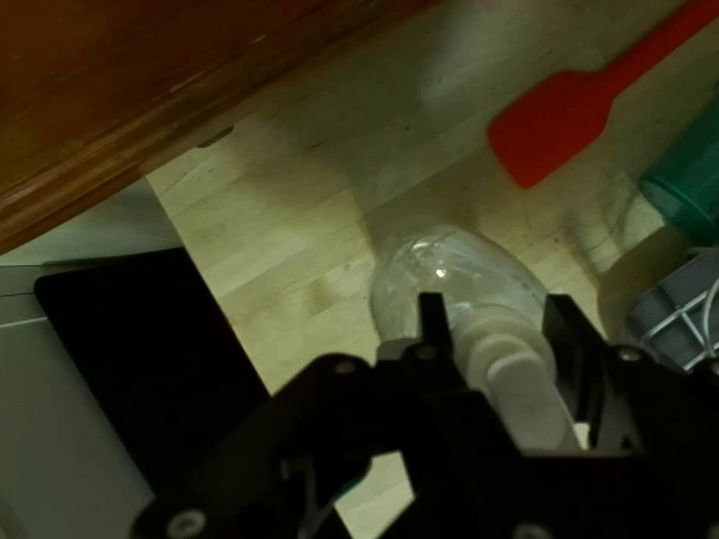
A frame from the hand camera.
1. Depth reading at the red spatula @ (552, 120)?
385mm
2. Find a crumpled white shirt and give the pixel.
crumpled white shirt not visible
